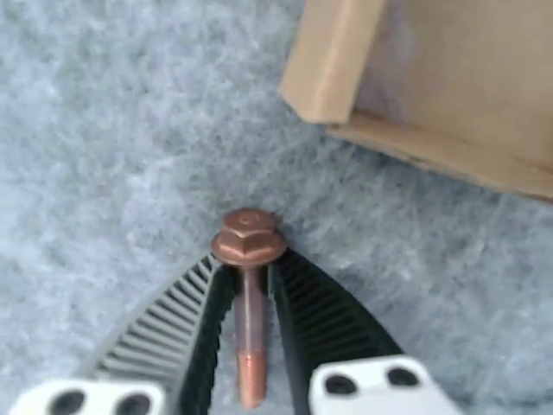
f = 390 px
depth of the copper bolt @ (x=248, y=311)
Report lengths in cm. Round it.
12
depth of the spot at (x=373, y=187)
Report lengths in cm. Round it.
12
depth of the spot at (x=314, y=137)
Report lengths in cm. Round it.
11
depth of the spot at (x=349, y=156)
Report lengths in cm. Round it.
12
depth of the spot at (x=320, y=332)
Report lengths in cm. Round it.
9
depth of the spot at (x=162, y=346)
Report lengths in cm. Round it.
9
